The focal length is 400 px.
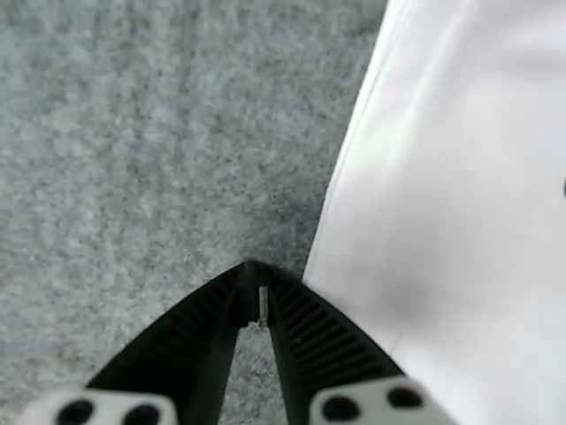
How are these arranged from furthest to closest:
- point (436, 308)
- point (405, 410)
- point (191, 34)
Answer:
point (436, 308) > point (191, 34) > point (405, 410)

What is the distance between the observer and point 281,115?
4.23 inches

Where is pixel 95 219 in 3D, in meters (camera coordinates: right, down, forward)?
(-0.052, 0.003, 0.119)

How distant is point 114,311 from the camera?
13.0 centimetres

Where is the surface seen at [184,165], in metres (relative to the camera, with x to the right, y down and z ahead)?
(-0.025, -0.012, 0.113)

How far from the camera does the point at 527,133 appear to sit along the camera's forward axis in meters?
0.107

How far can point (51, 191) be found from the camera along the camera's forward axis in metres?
0.116

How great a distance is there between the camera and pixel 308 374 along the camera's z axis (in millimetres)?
84

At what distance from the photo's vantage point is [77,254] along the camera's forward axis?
123mm

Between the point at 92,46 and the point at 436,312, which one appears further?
the point at 436,312

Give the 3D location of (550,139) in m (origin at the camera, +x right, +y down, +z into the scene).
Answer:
(0.074, -0.018, 0.107)

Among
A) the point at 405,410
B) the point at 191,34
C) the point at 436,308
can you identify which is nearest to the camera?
the point at 405,410

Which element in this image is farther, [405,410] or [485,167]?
[485,167]

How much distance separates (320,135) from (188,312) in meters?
0.058

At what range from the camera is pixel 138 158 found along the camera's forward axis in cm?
11.2

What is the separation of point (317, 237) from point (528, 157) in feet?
0.200

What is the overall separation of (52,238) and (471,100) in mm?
124

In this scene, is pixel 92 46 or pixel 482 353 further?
pixel 482 353

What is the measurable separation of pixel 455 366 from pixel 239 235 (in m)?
0.082

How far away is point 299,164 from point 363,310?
0.166 feet

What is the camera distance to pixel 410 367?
0.428ft

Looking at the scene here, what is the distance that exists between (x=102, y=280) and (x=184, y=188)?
41mm

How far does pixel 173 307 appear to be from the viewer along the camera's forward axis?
104 millimetres
